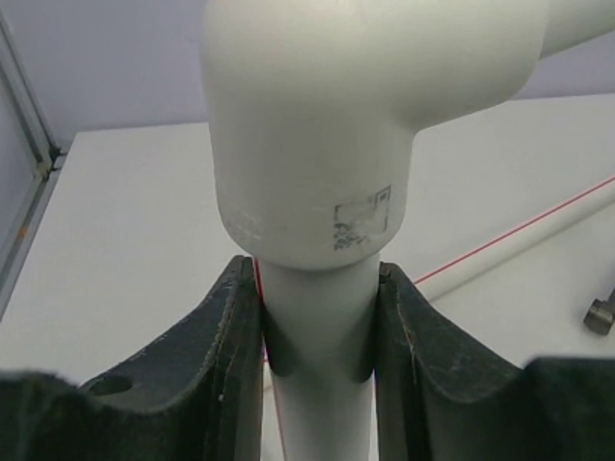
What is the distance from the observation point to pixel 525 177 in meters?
0.625

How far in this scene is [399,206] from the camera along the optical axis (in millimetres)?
89

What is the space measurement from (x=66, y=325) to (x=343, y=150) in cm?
50.6

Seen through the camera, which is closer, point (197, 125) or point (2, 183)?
point (2, 183)

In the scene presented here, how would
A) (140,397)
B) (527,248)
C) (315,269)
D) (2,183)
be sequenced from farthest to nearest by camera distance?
1. (2,183)
2. (527,248)
3. (315,269)
4. (140,397)

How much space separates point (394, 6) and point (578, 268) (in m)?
0.526

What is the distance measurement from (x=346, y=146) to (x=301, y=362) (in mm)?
53

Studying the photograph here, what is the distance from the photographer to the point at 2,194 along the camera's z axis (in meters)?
0.664

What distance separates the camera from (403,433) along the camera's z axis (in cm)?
8.2

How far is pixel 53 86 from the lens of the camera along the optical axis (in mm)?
693

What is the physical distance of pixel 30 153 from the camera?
72.8 centimetres

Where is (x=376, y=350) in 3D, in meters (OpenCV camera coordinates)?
(0.015, 0.026, 0.131)

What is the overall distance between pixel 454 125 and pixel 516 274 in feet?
0.769

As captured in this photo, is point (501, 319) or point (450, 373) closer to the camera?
point (450, 373)

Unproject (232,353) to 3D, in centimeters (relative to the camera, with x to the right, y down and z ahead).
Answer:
(-1.2, 1.9, 9.3)

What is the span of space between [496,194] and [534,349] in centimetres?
18.9

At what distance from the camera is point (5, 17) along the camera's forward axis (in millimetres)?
634

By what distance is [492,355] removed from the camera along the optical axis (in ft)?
0.285

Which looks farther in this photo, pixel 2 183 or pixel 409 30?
pixel 2 183

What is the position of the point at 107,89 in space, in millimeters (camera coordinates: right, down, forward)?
(-236, -167, 699)

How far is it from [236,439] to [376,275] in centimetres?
3.6

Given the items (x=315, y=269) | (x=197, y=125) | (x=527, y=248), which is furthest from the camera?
(x=197, y=125)

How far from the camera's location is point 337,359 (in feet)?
0.367
